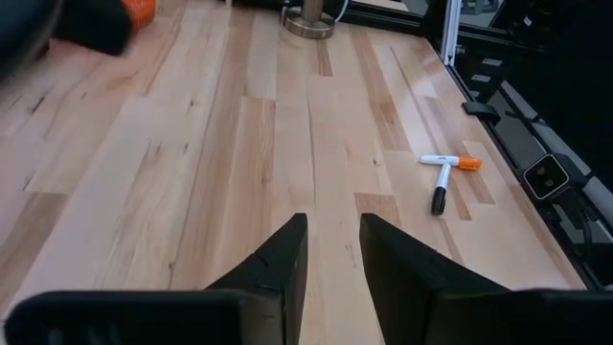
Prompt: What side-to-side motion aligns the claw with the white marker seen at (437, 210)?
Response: That's 12.6 centimeters right.

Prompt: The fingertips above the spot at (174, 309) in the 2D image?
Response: Yes.

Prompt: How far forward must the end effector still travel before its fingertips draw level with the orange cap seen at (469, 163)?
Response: Looks like 27.6 centimeters.

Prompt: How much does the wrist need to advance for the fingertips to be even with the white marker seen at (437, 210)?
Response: 20.2 centimeters in the pointing direction.

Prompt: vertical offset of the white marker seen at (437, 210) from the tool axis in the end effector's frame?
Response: Shift 9.3 centimeters down.

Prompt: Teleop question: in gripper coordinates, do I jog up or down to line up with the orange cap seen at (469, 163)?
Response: It's down.

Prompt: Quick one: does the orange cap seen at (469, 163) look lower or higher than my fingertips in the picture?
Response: In the picture, the orange cap seen at (469, 163) appears higher than the fingertips.

